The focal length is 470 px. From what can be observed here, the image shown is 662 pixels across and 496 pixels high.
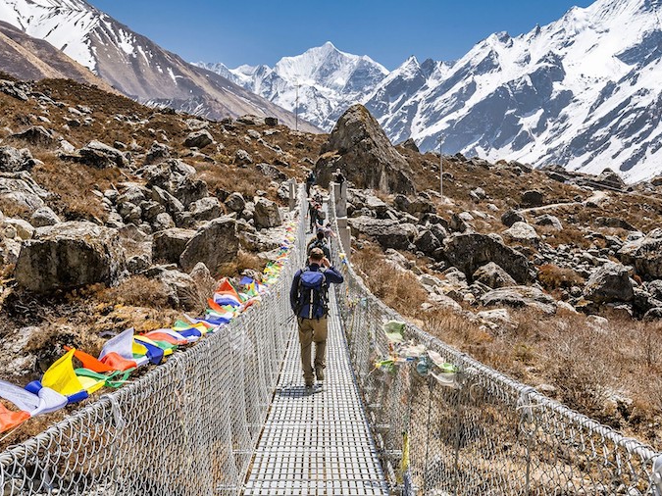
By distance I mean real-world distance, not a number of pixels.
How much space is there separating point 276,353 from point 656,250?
2257 cm

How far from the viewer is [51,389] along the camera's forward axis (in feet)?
8.14

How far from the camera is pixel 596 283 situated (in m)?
17.9

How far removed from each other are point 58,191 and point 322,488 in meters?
13.9

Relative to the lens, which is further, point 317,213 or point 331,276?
point 317,213

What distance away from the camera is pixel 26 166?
1530 centimetres

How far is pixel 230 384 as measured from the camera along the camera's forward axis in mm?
4470

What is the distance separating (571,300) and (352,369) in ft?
44.5

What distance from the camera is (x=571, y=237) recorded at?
1143 inches

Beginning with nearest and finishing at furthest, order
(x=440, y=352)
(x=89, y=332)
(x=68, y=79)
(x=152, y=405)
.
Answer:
(x=152, y=405) < (x=440, y=352) < (x=89, y=332) < (x=68, y=79)

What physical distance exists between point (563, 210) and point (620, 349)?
32314 mm

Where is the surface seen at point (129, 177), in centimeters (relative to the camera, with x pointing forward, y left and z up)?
(1889, 827, 288)

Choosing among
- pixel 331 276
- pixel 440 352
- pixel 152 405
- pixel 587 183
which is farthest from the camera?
pixel 587 183

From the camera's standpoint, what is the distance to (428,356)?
3.79 meters

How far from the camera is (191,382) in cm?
343

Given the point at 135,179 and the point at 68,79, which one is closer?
the point at 135,179

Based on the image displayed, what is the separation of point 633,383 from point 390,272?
8197 mm

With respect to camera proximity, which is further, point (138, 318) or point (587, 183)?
point (587, 183)

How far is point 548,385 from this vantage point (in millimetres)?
7632

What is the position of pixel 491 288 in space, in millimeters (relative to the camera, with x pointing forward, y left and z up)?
(18062, -6061, -1540)

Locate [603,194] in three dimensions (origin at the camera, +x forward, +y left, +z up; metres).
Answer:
(48.43, -27.27, 5.36)

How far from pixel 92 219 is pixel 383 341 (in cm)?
1132

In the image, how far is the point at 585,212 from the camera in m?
38.5
